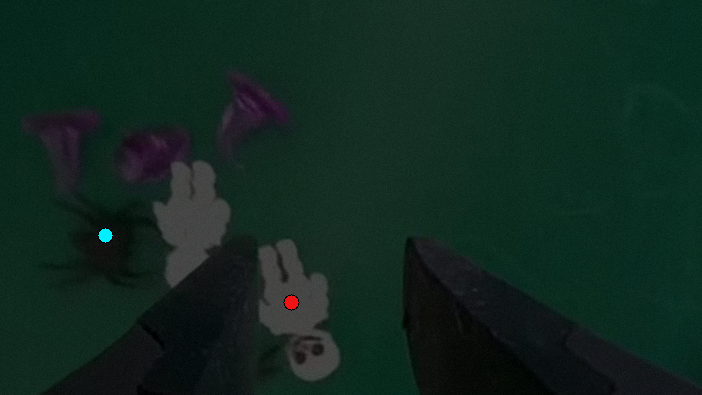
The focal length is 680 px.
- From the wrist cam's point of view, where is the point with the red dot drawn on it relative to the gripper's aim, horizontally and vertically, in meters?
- 0.008 m left and 0.041 m down
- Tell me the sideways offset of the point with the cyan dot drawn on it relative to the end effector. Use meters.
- 0.060 m left
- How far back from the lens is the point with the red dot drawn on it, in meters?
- 0.176 m
